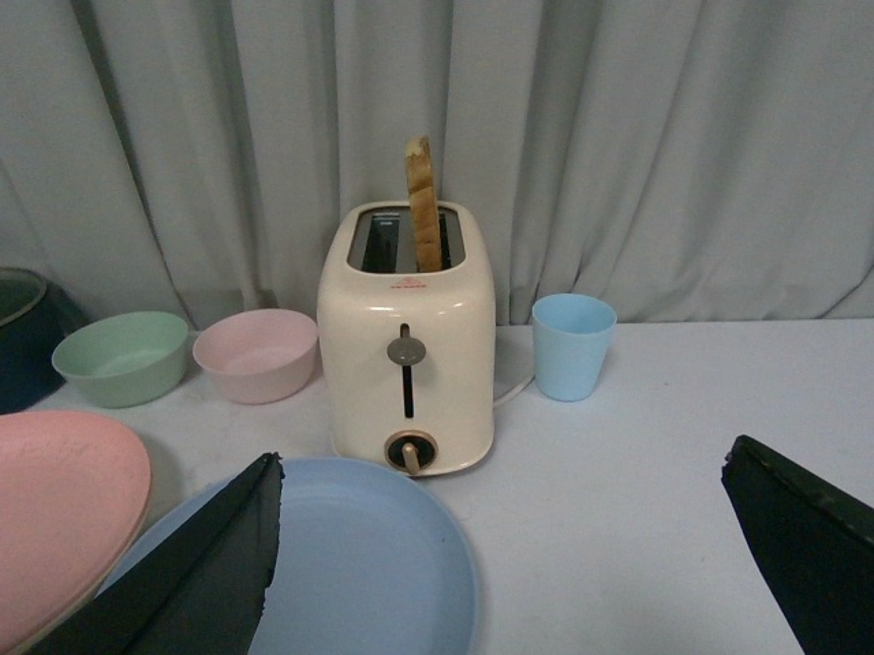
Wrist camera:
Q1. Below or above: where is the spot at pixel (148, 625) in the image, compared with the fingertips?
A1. Below

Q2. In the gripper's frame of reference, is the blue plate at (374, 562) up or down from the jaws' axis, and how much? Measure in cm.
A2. Down: 25.0 cm

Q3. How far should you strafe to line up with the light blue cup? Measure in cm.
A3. Right: 10.3 cm

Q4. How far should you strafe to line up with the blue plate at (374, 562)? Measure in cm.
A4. Left: 5.1 cm

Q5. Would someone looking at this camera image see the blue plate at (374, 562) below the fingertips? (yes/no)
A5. Yes

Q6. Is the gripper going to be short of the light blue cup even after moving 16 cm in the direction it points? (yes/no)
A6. Yes

